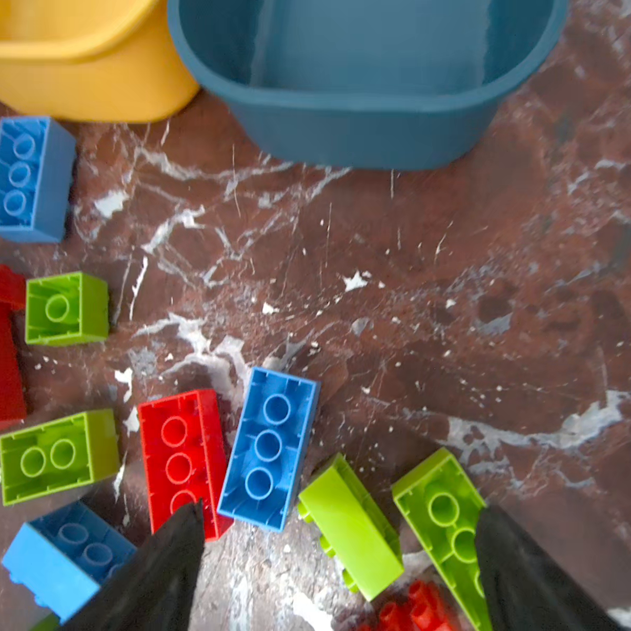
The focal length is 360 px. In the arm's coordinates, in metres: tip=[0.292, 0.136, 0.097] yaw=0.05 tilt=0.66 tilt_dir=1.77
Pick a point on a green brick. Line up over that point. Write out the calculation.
Green brick: at (350, 546)
Going straight down, the gripper lands at: (349, 464)
Offset right in the picture ≈ 0.002 m
Offset up in the picture ≈ -0.028 m
Picture right, in the arm's axes = (cos(yaw), sin(yaw)) = (cos(0.05), sin(0.05)) = (0.999, 0.050)
Picture up, in the arm's axes = (-sin(yaw), cos(yaw)) = (-0.050, 0.999)
Move = offset right × picture right + offset up × picture up = 0.002 × (0.999, 0.050) + (-0.028) × (-0.050, 0.999) = (0.003, -0.028) m
Target = tip + move = (0.292, 0.136) + (0.003, -0.028) = (0.295, 0.108) m
Length of the move = √(0.003² + (-0.028)²) = 0.028 m
Lined up already (within 0.02 m)? 0.028 ≥ 0.02, so no
